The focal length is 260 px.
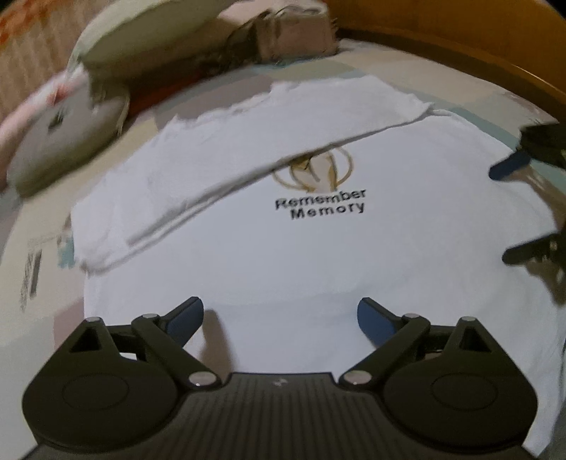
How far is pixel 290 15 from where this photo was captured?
48.3 cm

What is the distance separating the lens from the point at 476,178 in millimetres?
203

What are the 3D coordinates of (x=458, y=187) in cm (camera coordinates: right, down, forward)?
(16.4, -4.7, 19.9)

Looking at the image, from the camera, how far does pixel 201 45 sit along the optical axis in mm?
547

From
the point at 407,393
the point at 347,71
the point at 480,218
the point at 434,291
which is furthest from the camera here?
the point at 347,71

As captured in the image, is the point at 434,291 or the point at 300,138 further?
the point at 300,138

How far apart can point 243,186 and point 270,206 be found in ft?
0.131

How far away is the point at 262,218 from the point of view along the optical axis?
207 millimetres

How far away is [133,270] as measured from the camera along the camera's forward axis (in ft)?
0.627

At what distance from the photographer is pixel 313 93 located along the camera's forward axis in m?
0.361

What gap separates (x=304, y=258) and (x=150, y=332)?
11.6 centimetres

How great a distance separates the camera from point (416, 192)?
20.2cm

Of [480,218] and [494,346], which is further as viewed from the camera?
[480,218]

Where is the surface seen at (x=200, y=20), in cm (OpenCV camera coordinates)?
(-18.9, -51.4, 44.1)

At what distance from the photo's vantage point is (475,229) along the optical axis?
6.64 inches

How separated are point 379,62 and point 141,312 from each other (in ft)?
2.165

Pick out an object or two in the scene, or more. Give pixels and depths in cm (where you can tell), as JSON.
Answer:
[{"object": "beige handbag", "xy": [293, 32], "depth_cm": 51.1}, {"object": "grey ring cushion", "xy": [67, 138]}, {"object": "white T-shirt", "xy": [283, 255], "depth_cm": 18.2}]

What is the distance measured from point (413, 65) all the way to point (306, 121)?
43.5cm
